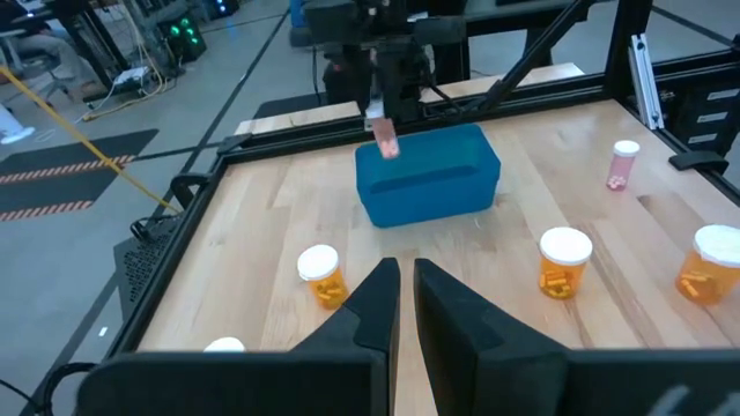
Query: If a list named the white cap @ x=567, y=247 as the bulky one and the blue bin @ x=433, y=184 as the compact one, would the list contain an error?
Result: yes
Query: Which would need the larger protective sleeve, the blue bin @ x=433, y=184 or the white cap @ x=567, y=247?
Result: the blue bin
